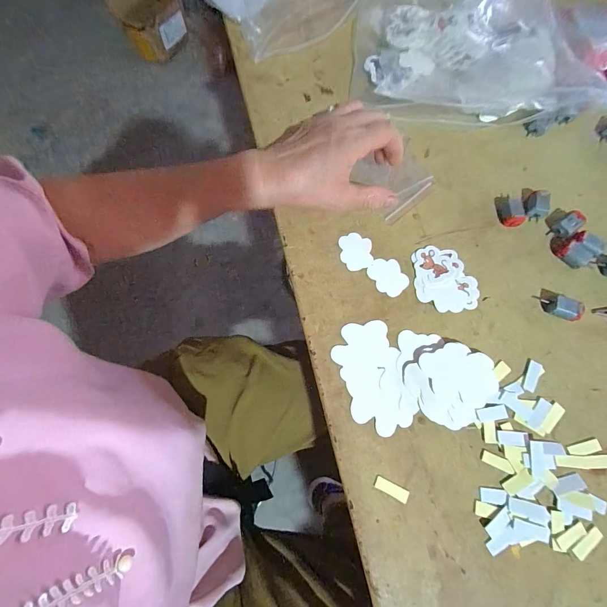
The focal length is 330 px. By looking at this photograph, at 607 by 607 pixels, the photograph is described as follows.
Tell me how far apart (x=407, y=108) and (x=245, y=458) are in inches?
18.85

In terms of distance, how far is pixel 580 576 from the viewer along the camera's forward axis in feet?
0.830

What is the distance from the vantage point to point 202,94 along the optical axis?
4.934 ft

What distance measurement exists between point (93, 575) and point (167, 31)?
186.7 cm

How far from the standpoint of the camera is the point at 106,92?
1.554 m

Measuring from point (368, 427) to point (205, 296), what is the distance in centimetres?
94.2

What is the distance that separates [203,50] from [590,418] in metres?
1.865

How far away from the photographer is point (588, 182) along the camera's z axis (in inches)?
14.53

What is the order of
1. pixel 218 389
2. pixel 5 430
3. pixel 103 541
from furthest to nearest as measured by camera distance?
pixel 218 389
pixel 103 541
pixel 5 430

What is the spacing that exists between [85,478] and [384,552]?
231mm

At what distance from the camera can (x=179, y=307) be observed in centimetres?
111.1

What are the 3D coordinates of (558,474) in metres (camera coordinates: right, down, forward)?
(0.213, 0.142, 0.275)

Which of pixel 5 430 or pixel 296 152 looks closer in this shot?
pixel 5 430

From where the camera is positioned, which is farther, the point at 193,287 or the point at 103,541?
the point at 193,287

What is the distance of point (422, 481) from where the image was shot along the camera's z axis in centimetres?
27.8

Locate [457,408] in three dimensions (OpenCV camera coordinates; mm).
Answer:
(136, 93, 290)

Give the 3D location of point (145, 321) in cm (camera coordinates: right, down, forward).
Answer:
(-51.8, 6.0, 107.7)

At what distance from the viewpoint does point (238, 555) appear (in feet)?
1.199

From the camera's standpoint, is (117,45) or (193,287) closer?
(193,287)

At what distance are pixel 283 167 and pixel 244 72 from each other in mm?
229

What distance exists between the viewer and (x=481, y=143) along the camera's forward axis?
0.390 m

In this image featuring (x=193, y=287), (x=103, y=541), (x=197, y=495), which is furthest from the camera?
(x=193, y=287)

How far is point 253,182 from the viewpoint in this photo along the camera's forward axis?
290 mm
